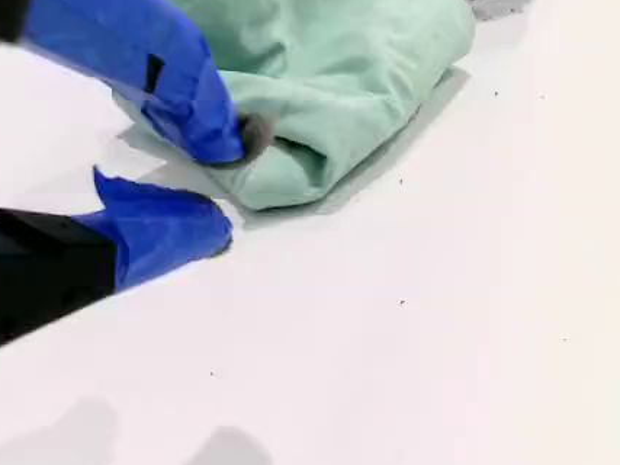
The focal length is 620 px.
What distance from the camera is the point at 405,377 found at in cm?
15.1

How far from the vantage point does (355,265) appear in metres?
0.196

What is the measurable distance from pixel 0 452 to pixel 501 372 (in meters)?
0.120

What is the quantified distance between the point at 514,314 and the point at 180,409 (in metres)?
0.089

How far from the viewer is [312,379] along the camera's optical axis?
0.155 m

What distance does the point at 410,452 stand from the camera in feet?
0.436

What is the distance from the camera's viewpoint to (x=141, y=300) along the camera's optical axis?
0.196 meters

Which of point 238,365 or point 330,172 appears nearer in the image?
point 238,365

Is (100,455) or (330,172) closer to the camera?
(100,455)

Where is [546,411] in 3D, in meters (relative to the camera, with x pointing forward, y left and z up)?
(0.137, -0.050, -0.042)

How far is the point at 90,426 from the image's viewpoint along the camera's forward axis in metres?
0.152

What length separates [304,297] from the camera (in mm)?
185

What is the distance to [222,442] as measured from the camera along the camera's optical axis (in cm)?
14.2

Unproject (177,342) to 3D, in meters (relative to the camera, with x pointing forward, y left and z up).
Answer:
(0.175, 0.037, -0.034)

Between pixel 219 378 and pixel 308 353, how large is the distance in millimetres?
24

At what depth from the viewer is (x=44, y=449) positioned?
148 mm

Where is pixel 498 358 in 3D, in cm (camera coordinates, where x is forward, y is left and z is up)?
(15.3, -4.5, -3.3)

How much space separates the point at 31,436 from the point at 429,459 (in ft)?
0.309

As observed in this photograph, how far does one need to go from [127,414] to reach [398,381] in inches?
2.62

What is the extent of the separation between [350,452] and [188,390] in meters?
0.047

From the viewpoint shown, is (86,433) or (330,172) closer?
(86,433)
